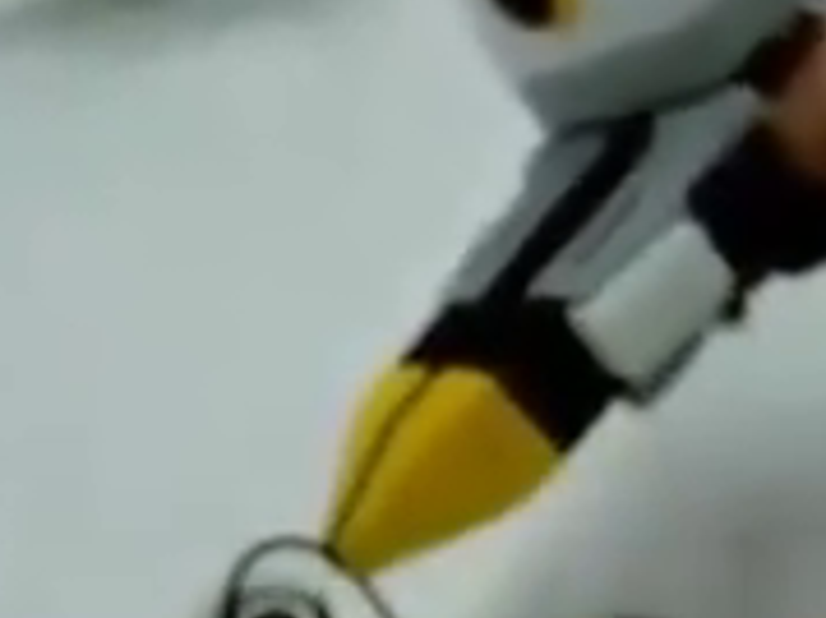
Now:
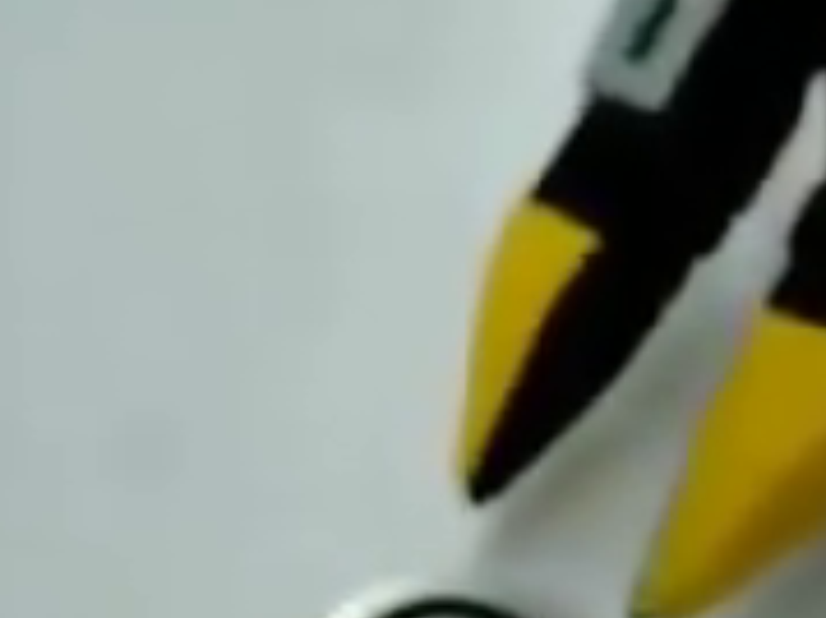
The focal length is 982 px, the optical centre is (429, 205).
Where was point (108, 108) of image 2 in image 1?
[140, 297]
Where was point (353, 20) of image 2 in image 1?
[321, 250]
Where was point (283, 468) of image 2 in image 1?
[222, 528]
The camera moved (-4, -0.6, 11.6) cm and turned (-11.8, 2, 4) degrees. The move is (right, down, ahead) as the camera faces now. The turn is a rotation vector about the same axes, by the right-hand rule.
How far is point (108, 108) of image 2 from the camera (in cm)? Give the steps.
Match in image 1: (140, 297)
Lens distortion: too large to triangulate
Depth by eye ≈ 27.7 cm
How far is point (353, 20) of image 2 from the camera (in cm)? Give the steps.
Match in image 1: (321, 250)
Lens distortion: small
Without the rotation = (321, 250) rotated by (11.8, -2, -4) degrees = (281, 55)
Shift in x = 281 - 353 = -72 px
Pixels from centre = 281 - 429 = -148 px
Depth = (focal length · move right - pixels from centre · move ahead) / shift = (982 · (-4) - (-148) · 11.6) / (-72) = (-3928 - (-1716.8)) / (-72) = -2211.2 / (-72) = 30.7 cm
